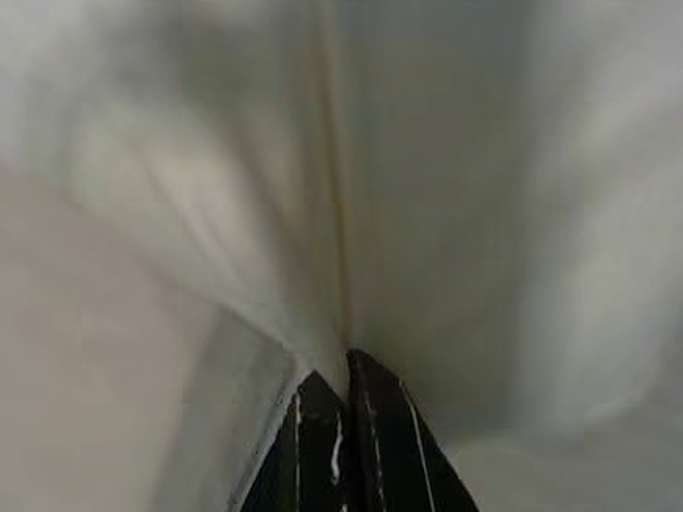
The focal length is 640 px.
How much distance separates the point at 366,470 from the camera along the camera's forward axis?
0.250 ft

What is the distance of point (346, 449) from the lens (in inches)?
3.17

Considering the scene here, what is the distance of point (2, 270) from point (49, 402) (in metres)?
0.060

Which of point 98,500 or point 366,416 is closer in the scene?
point 366,416

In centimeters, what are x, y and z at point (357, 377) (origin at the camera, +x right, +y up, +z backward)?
(0.2, -1.7, -9.1)

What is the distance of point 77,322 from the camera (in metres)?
0.255

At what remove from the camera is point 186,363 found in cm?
25.7

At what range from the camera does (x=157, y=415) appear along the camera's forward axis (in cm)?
26.4

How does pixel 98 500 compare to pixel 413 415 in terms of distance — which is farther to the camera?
pixel 98 500

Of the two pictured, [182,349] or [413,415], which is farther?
[182,349]

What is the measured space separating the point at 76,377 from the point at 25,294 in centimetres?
4.0

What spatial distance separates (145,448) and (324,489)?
21.9 cm

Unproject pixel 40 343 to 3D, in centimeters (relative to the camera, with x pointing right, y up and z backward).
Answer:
(-12.6, -3.7, -25.9)

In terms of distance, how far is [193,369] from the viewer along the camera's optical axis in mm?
258

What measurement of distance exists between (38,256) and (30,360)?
1.84 inches

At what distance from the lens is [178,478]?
0.274 meters

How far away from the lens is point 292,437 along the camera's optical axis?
8.1cm

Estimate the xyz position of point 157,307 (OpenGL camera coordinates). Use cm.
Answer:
(-7.3, -2.0, -25.0)

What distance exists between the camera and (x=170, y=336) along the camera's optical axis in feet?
0.833
